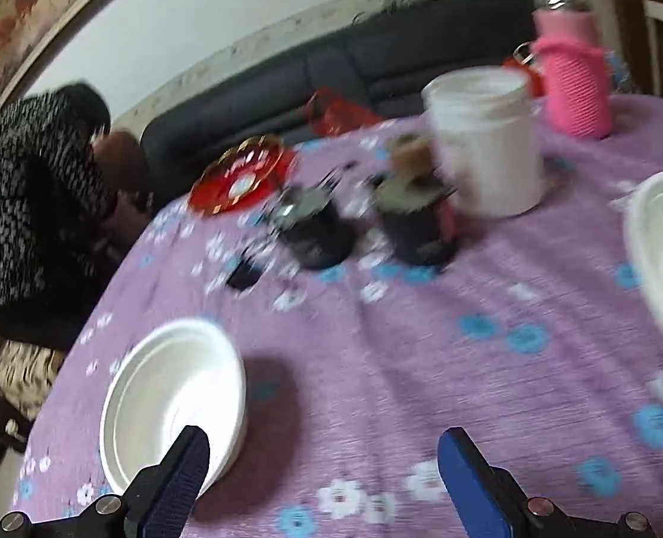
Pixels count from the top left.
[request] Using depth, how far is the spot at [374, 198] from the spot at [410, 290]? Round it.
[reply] 3 inches.
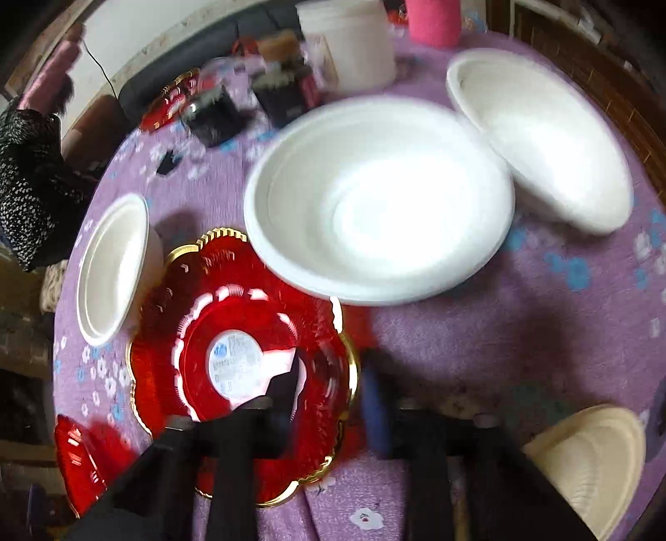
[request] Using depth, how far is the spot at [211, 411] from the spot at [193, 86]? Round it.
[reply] 20 inches.
